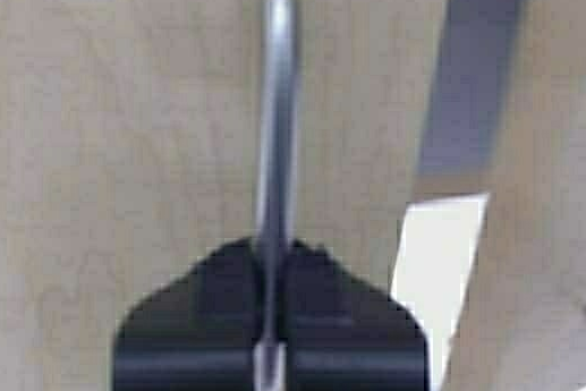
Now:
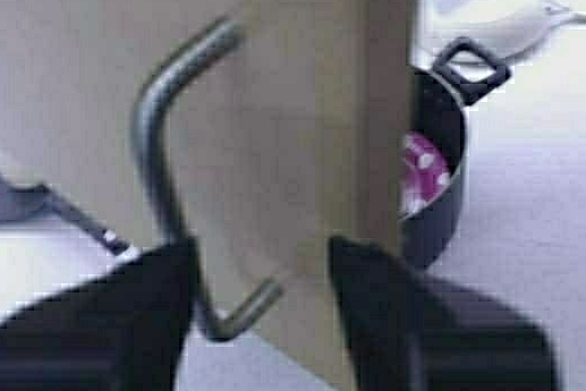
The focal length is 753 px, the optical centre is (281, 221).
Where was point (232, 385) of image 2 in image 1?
out of view
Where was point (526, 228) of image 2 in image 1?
out of view
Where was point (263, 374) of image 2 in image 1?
out of view
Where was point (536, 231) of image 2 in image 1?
out of view
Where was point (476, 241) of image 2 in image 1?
out of view
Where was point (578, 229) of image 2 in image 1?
out of view
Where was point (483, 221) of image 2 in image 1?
out of view
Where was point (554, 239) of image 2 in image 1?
out of view
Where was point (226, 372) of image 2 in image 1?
out of view
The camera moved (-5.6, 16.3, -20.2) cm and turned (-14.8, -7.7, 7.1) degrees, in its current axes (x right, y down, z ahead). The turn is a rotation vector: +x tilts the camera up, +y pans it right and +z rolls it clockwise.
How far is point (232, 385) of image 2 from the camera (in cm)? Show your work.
In image 1: out of view, so can't triangulate
Estimated depth ≈ 56.3 cm
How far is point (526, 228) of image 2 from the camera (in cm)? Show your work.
In image 1: out of view, so can't triangulate
Estimated depth ≈ 61.2 cm
